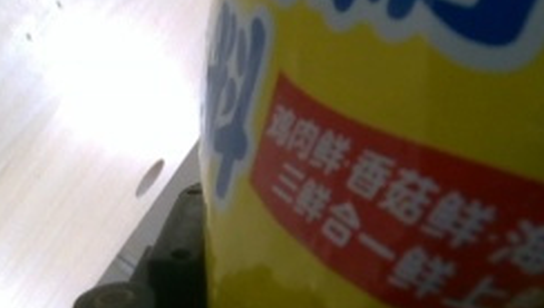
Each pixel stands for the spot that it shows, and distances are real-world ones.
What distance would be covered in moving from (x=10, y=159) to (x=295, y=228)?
25.4cm

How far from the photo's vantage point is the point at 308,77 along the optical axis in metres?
0.06

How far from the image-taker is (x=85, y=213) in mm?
434

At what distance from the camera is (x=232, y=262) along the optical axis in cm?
7.1

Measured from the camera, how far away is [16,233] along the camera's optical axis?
12.92 inches

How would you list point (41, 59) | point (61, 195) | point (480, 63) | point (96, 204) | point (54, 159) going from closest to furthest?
point (480, 63)
point (41, 59)
point (54, 159)
point (61, 195)
point (96, 204)

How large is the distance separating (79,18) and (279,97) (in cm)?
22.4

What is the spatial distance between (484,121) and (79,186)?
0.38m

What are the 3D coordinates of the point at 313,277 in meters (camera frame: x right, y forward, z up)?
(0.005, 0.060, -0.016)

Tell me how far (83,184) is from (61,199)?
1.05 inches

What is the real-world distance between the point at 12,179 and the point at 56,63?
0.258 feet

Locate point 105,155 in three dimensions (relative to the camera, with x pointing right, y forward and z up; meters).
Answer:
(-0.136, 0.397, -0.001)

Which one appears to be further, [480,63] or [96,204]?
[96,204]

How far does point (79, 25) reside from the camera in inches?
10.04

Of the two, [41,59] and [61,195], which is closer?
[41,59]

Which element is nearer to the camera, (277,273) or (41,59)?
(277,273)

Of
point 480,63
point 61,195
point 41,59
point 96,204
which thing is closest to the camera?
point 480,63

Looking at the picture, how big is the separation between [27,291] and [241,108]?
1.405 feet

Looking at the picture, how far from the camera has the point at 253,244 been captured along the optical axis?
67 mm

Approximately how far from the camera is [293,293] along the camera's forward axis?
2.46 inches

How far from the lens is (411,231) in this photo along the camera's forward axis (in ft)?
0.17

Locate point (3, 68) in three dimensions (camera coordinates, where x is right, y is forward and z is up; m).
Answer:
(-0.121, 0.218, 0.038)

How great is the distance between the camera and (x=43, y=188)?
1.074ft
